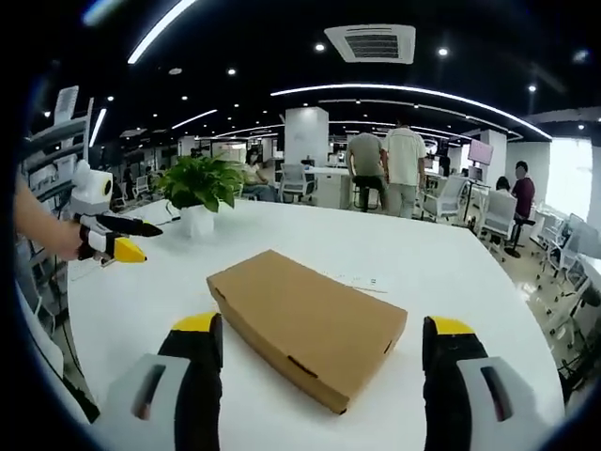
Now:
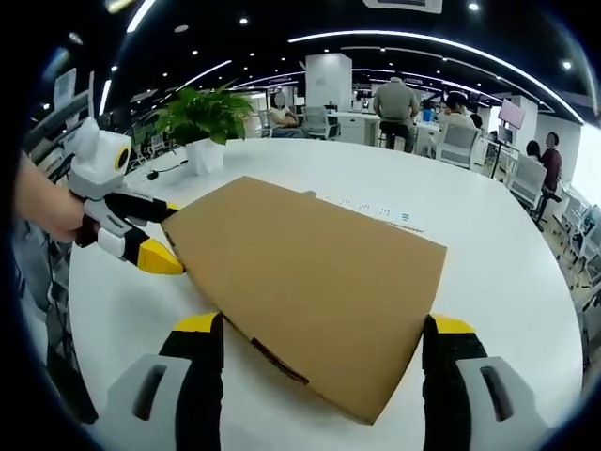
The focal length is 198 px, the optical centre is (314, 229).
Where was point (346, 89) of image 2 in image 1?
[322, 143]
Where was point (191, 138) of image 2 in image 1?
[186, 203]
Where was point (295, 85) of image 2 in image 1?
[274, 137]
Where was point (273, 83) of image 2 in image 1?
[254, 134]
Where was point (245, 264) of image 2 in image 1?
[266, 329]
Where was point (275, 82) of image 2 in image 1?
[256, 133]
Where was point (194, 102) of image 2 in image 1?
[190, 168]
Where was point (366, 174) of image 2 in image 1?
[342, 241]
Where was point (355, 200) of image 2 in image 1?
[332, 269]
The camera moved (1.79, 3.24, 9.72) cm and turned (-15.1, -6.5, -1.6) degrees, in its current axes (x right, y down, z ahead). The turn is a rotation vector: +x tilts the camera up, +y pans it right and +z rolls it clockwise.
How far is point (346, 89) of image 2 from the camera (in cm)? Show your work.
In image 1: (322, 143)
Lens distortion: too large to triangulate
Estimated depth ≈ 451.4 cm
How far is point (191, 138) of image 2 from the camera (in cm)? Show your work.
In image 1: (186, 203)
Lens distortion: too large to triangulate
Estimated depth ≈ 50.0 cm
